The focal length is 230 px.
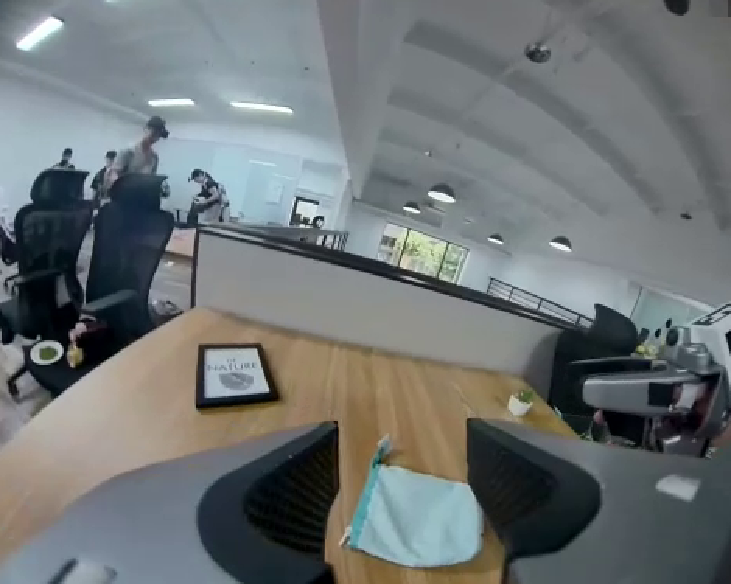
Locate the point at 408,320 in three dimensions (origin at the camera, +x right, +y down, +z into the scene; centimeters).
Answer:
(13.6, 9.3, 74.1)

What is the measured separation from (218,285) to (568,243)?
6.019m

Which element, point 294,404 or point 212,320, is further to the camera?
point 212,320

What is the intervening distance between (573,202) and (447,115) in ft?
11.731

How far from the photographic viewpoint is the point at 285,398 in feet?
1.446

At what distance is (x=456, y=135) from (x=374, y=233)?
2961 mm

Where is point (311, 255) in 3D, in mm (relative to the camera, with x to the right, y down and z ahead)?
(-159, -108, 694)

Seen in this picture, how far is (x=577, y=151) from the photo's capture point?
2.678 metres

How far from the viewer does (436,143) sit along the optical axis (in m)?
4.431

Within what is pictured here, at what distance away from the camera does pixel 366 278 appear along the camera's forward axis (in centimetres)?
70.7

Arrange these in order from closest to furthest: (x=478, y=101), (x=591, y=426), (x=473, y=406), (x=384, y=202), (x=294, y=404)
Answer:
(x=294, y=404), (x=473, y=406), (x=591, y=426), (x=478, y=101), (x=384, y=202)

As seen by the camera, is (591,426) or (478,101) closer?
(591,426)

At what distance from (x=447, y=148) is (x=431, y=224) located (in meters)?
1.877

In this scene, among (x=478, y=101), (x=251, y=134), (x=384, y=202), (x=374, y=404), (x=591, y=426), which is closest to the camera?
(x=374, y=404)

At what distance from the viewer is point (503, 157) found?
3.891m

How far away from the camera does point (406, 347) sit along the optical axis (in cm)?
76.2

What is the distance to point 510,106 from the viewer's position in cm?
263.8

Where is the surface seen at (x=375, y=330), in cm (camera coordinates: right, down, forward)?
(3.1, 12.2, 74.5)

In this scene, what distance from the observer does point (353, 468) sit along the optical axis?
31.7cm

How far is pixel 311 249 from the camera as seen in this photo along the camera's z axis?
74.7cm

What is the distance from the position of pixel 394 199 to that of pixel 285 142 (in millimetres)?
2859

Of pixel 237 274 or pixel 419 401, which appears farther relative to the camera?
pixel 237 274

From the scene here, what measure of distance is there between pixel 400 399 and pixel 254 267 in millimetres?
560
